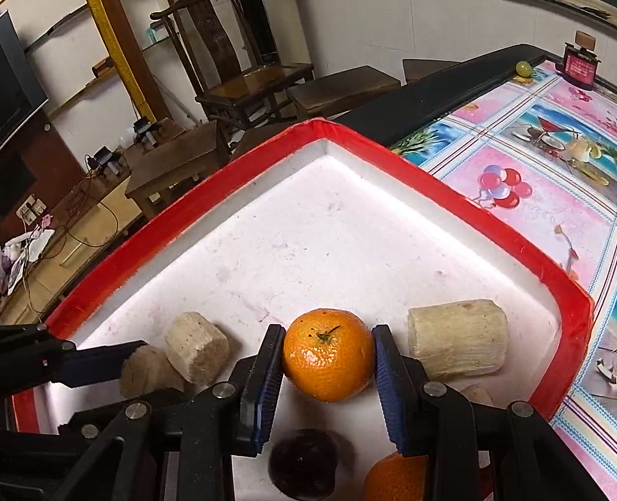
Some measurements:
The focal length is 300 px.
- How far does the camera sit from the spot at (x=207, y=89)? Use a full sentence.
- The scene depth at the spot at (x=207, y=89) is 1.373 metres.
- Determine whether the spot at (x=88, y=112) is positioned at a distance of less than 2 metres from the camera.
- yep
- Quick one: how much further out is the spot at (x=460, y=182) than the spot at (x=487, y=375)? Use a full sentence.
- Along the viewing axis, the spot at (x=460, y=182) lies beyond the spot at (x=487, y=375) by 0.079 metres.
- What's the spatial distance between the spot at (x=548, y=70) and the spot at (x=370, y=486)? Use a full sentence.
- The vector from the spot at (x=548, y=70) to the spot at (x=370, y=486) has a length of 0.559 metres.
